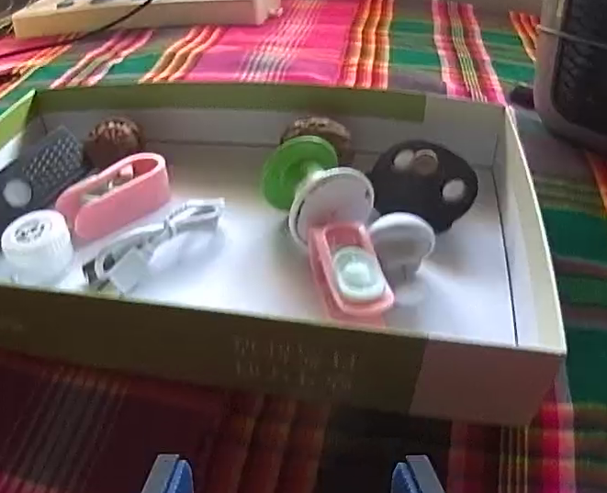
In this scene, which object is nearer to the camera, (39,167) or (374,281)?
(374,281)

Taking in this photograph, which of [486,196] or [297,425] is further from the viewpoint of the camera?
[486,196]

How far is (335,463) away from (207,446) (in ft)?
0.120

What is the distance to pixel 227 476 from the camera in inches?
5.69

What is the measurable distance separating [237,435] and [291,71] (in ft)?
0.854

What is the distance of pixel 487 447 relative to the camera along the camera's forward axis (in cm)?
15.0

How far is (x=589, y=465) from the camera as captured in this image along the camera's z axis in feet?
0.468

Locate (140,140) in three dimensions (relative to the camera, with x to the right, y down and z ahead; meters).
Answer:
(-0.076, -0.051, 0.256)

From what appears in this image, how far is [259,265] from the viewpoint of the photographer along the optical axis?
20.9cm

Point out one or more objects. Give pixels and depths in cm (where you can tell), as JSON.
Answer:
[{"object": "white USB cable", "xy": [132, 263]}, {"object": "shallow green-and-white box", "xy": [200, 347], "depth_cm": 15.2}, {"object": "pink-and-green case", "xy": [352, 269], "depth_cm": 17.2}]

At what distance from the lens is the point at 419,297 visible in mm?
194

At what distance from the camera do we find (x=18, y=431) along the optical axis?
155 millimetres

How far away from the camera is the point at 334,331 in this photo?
13.8cm

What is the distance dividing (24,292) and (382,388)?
107 mm

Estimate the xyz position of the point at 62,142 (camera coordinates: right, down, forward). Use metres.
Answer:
(-0.109, -0.050, 0.241)

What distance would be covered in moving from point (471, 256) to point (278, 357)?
0.321ft

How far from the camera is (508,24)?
47.2 cm

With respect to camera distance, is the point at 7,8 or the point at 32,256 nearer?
the point at 32,256
